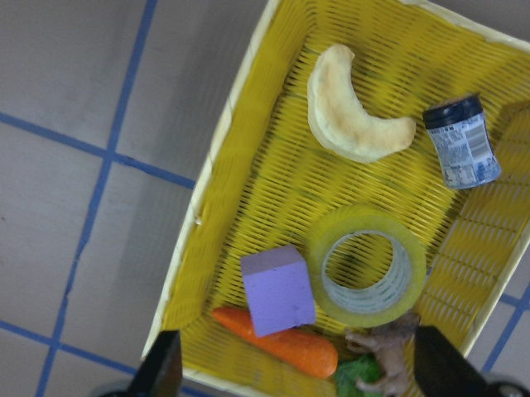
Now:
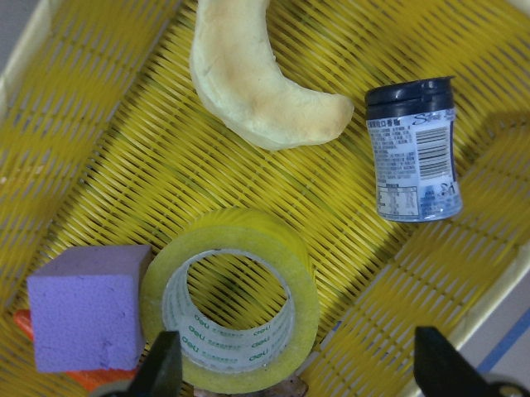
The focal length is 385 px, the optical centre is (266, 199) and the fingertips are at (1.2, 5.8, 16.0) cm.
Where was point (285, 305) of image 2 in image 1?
[393, 263]
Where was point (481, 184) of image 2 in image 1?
[508, 152]
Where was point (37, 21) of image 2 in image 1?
[225, 121]
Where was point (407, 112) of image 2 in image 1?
[455, 120]
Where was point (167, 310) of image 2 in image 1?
[324, 281]
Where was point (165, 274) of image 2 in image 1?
[321, 256]
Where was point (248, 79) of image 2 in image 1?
[350, 123]
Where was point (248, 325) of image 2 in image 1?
[368, 284]
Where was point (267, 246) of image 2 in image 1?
[384, 223]
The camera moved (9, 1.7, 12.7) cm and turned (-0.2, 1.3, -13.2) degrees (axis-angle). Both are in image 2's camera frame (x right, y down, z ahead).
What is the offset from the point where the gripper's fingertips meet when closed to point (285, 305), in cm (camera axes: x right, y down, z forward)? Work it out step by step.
In image 1: (393, 263)
Lens distortion: small
With the camera's turn undone = (393, 263) rotated by (0.2, -1.3, 13.2) degrees = (366, 287)
Parallax in x = 366 − 285 = 81 px
Pixels from centre = 366 − 266 = 100 px
Depth = (focal length × move right − pixels from centre × move ahead) ÷ parallax = (385 × 9 − 100 × 12.7) ÷ 81 = (3465 − 1270) ÷ 81 = 2195 ÷ 81 = 27.1 cm
Right of the camera = (x − centre x) × depth ÷ focal length = (285 − 266) × 27.1 ÷ 385 = 1.3 cm
Down from the camera = (y − centre y) × depth ÷ focal length = (305 − 199) × 27.1 ÷ 385 = 7.5 cm
From the fingertips = (right, down, depth) − fingertips = (1.3, 7.5, 27.1) − (1.2, 5.8, 16.0) = (0.1, 1.7, 11.1) cm
Between the fingers? no
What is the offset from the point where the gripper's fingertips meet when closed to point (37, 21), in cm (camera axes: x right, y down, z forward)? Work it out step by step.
In image 1: (225, 121)
Lens distortion: small
With the camera's turn undone = (225, 121) rotated by (0.2, -1.3, 13.2) degrees = (235, 111)
Parallax in x = 235 − 37 = 198 px
Pixels from centre = 235 − 266 = -31 px
Depth = (focal length × move right − pixels from centre × move ahead) ÷ parallax = (385 × 9 − (-31) × 12.7) ÷ 198 = (3465 − (-393.7)) ÷ 198 = 3858.7 ÷ 198 = 19.5 cm
Right of the camera = (x − centre x) × depth ÷ focal length = (37 − 266) × 19.5 ÷ 385 = -11.6 cm
Down from the camera = (y − centre y) × depth ÷ focal length = (21 − 199) × 19.5 ÷ 385 = -9.0 cm
From the fingertips = (right, down, depth) − fingertips = (-11.6, -9.0, 19.5) − (1.2, 5.8, 16.0) = (-12.8, -14.8, 3.5) cm
Between the fingers? no
